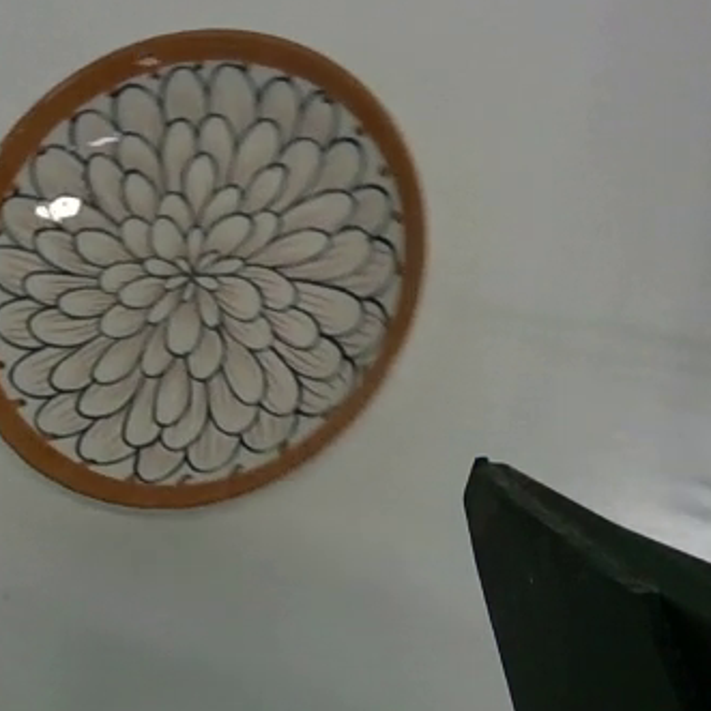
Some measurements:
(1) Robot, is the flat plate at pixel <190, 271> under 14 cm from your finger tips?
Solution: No.
